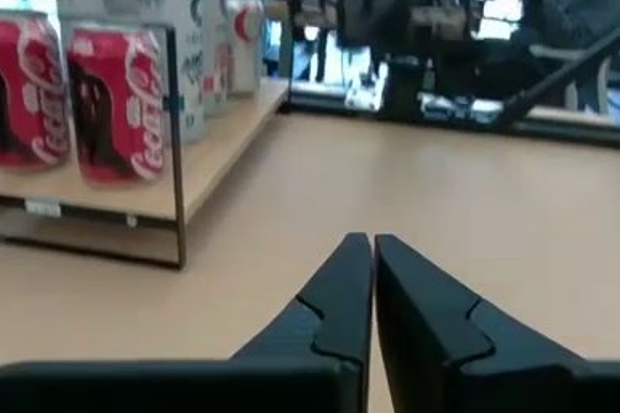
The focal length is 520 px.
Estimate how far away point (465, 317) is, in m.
0.07
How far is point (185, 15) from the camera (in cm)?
45.5
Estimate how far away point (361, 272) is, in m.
0.09
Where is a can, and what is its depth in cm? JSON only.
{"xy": [116, 64], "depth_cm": 36.4}
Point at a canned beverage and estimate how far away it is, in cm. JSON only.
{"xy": [8, 39], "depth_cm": 37.4}
